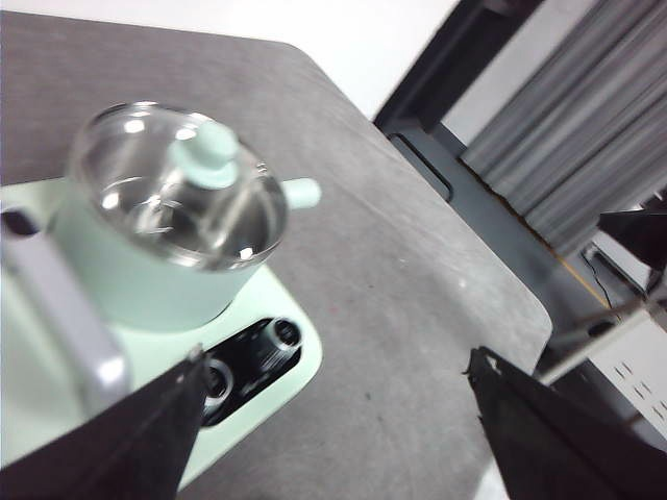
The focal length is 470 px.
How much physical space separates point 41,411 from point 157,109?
0.224 m

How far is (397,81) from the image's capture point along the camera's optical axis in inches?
58.55

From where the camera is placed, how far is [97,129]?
12.66 inches

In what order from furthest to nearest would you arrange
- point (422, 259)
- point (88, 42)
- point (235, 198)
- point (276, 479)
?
point (422, 259)
point (88, 42)
point (276, 479)
point (235, 198)

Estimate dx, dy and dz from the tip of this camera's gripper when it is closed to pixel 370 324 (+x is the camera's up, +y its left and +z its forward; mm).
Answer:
(-63, -35, 464)

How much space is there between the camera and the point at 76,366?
26.3 cm

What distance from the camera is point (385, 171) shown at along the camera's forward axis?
34.73 inches

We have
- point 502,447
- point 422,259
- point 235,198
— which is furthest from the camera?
point 422,259

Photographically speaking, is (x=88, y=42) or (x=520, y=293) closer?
(x=88, y=42)

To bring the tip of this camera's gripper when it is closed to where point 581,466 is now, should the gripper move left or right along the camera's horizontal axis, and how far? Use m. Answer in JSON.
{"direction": "right", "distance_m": 0.037}

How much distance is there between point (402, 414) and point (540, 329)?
41.6 centimetres

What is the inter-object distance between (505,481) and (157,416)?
0.075m

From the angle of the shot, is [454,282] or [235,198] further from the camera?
[454,282]

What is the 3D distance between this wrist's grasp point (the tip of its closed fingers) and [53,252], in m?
0.224

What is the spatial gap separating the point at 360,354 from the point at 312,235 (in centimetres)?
17.8

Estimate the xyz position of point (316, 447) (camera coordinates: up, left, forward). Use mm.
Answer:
(-180, 23, 434)

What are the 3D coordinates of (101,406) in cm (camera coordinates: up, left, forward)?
(-8.5, 13.0, 25.7)

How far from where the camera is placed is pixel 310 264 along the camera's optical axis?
597mm

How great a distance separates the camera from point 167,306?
13.06 inches

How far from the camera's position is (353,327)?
56.7 centimetres

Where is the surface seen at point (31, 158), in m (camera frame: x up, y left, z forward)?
(0.089, 0.300, 0.461)

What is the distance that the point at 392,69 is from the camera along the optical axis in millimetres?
1407

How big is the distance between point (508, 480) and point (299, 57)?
1.003m

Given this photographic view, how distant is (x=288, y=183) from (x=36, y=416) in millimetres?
289

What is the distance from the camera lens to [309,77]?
954mm

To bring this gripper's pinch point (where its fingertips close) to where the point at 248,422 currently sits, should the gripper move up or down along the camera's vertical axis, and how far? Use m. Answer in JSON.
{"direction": "down", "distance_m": 0.098}

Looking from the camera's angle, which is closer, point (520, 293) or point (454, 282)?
point (454, 282)
